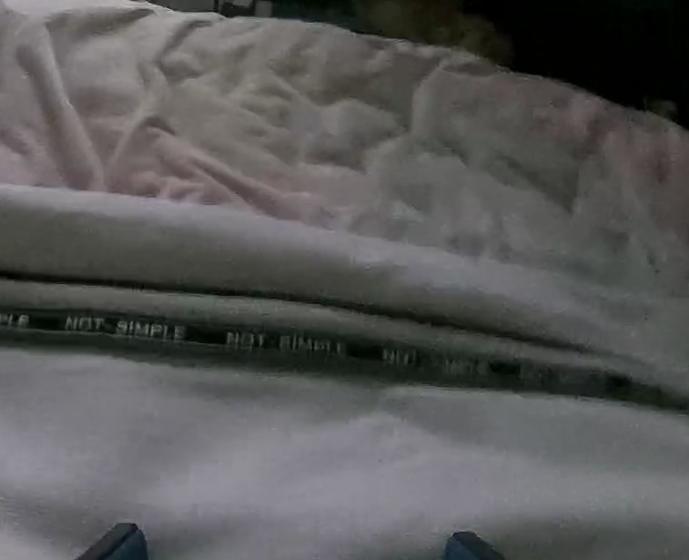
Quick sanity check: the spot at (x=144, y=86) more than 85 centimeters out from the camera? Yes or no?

No

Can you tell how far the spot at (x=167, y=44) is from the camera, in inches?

Around 18.7 inches

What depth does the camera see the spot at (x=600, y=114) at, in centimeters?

Around 57.1 centimeters

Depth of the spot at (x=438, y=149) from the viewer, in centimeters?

Around 46.8 centimeters

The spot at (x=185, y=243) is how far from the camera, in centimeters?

Around 23.8 centimeters

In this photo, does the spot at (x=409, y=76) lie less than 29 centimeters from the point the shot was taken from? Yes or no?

No

